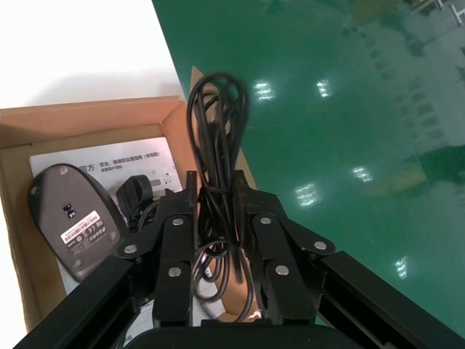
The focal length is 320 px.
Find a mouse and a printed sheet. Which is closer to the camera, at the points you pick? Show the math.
Mouse: at (74, 219), depth ≈ 26.3 cm
Printed sheet: at (104, 161), depth ≈ 32.1 cm
Compare the depths: 26.3 < 32.1
Answer: mouse
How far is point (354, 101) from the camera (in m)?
2.198
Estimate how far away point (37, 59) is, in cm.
32.0
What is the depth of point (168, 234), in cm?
10.6
